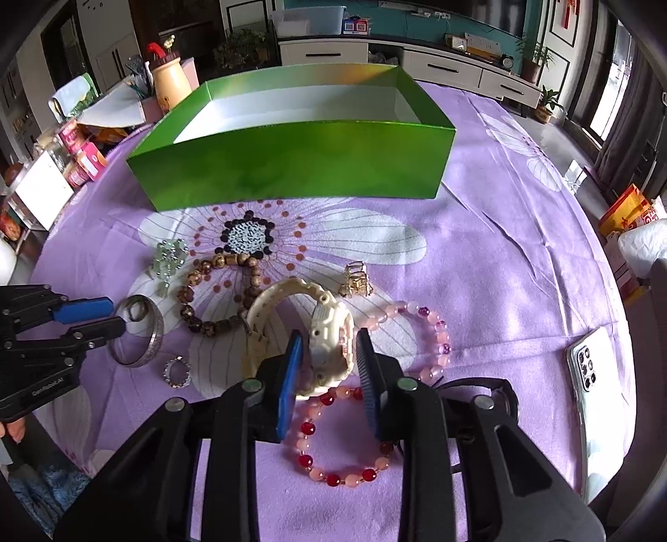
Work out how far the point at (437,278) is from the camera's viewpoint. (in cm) 17.2 cm
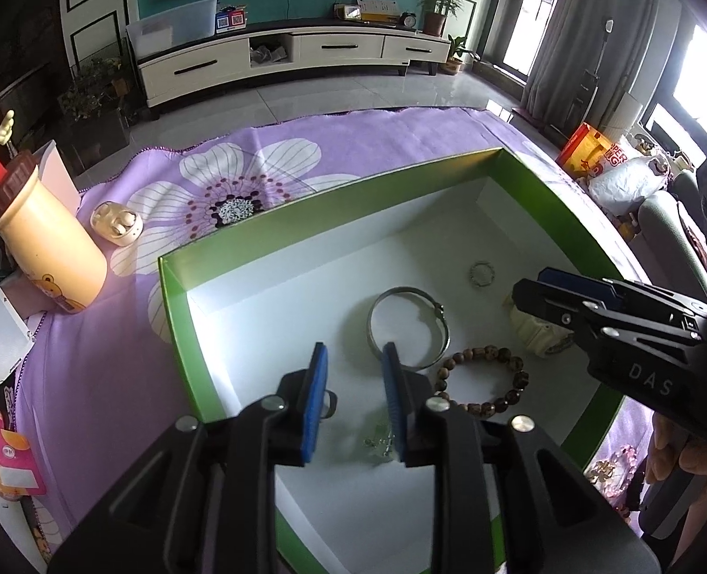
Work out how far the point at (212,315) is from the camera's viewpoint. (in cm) 17.9 cm
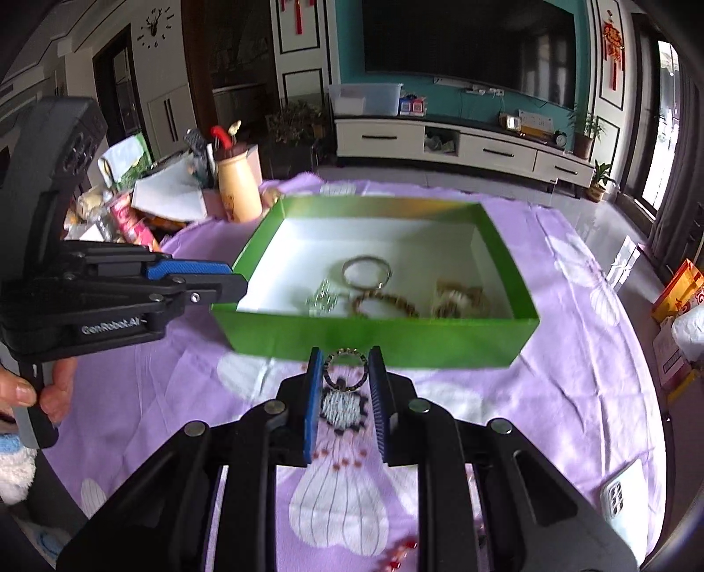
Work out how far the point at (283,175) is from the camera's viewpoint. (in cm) 174.1 cm
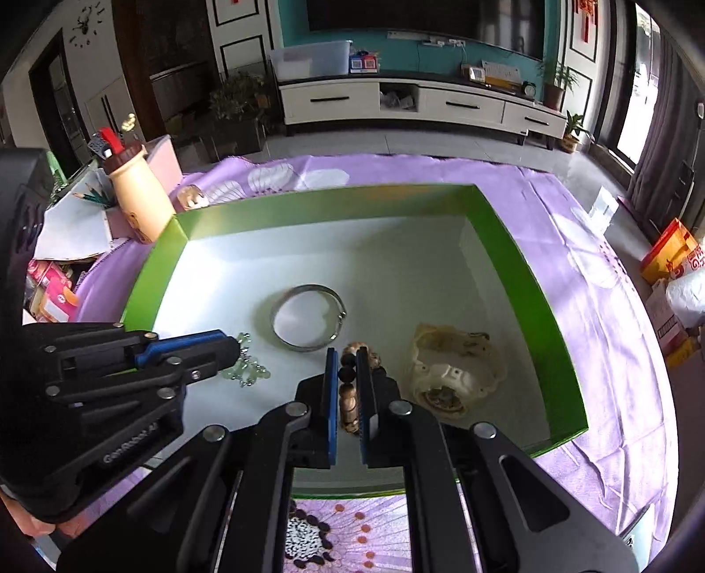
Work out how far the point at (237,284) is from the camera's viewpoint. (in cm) 24.4 cm
